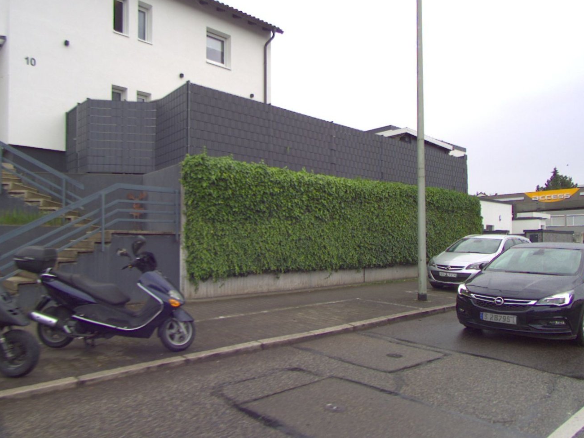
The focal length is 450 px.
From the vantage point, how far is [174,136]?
1054 cm

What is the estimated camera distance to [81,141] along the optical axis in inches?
443

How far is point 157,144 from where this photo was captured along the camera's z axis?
11.2 m

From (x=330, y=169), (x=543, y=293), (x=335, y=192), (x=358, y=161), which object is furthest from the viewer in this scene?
(x=358, y=161)

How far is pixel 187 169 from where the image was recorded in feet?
30.8

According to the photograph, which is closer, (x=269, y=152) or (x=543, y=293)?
(x=543, y=293)

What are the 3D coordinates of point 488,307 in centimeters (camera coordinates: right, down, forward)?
(292, 127, 687)

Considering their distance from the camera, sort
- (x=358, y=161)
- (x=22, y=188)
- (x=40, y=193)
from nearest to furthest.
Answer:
(x=22, y=188)
(x=40, y=193)
(x=358, y=161)

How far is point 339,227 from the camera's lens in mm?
12482

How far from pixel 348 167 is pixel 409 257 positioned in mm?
3616

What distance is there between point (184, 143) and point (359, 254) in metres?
5.96

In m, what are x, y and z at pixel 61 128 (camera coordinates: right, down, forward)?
(-6.51, -2.47, 12.21)

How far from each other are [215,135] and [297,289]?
13.8ft

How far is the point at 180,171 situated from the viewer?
9.53 metres

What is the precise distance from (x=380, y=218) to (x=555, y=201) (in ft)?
114

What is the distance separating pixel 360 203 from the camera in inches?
518

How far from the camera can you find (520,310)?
21.6 feet

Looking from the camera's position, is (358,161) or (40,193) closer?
(40,193)

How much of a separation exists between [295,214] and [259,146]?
1.93m

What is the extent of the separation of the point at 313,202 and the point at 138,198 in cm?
443

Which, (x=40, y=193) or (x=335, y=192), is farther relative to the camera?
(x=335, y=192)

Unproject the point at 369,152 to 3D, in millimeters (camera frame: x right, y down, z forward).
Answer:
(2469, -2079, 14720)

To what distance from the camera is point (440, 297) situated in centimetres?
1050
